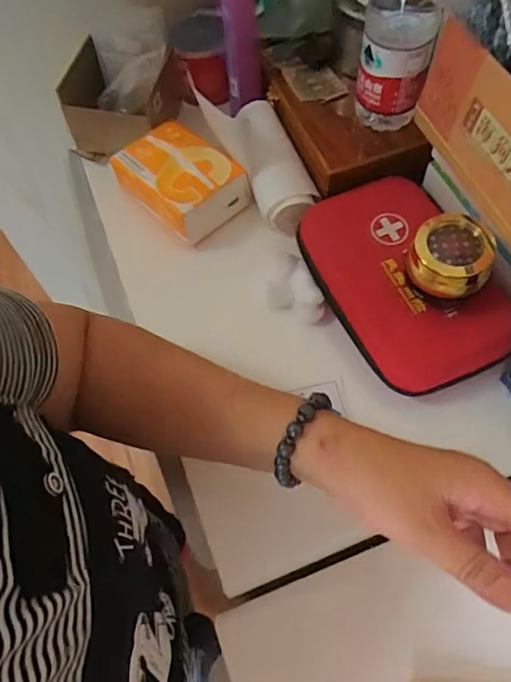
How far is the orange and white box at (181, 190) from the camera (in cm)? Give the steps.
Edges: (138, 138), (229, 220)
Real size ~ 12.9 cm
Size in pixels = sqrt((229 - 138)**2 + (220 - 138)**2) = 122 px
Focal length ~ 530 px
Distance = focal length * real size / size in pixels = 530 * 12.9 / 122 = 56.0 cm
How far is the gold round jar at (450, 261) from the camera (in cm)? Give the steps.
Edges: (405, 257), (495, 257)
Real size ~ 7.1 cm
Size in pixels = 495 - 405 = 90 px
Distance = focal length * real size / size in pixels = 530 * 7.1 / 90 = 41.8 cm
